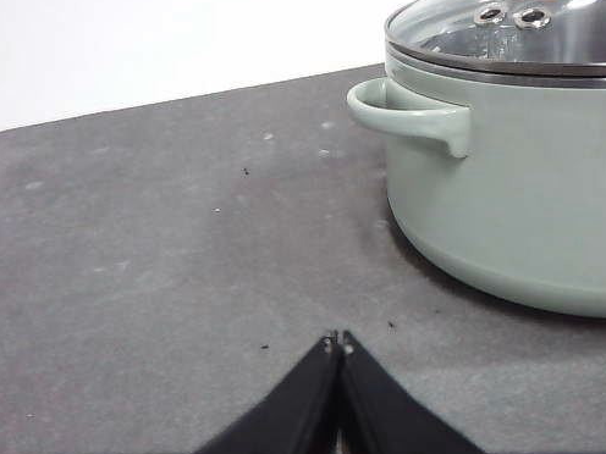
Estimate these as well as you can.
What distance is there between pixel (3,93) and pixel (130,109)?
[a] 15.5 cm [b] 22.0 cm [c] 44.2 cm [d] 31.1 cm
[a] 15.5 cm
How far does the camera sit from pixel (98,127)?
[a] 71.7 cm [b] 123.4 cm
[a] 71.7 cm
what depth is pixel (94,427) at
[a] 28.5 cm [b] 52.2 cm [c] 15.6 cm [d] 95.7 cm
[a] 28.5 cm
is the camera less than 47 cm away from pixel (479,150)
[a] No [b] Yes
[b] Yes
How far are pixel (284,171) and pixel (479,150) from each other?
[a] 8.4 cm [b] 51.0 cm [c] 27.9 cm [d] 15.3 cm
[c] 27.9 cm
Which is at less depth: pixel (284,171) or pixel (237,287)?
[a] pixel (237,287) [b] pixel (284,171)
[a] pixel (237,287)
Pixel (3,93) is how far from the camera?
[a] 46.3 cm [b] 74.5 cm
[b] 74.5 cm
distance from pixel (98,127) to pixel (237,287)?
[a] 25.0 cm [b] 14.3 cm [c] 8.1 cm [d] 43.9 cm
[d] 43.9 cm
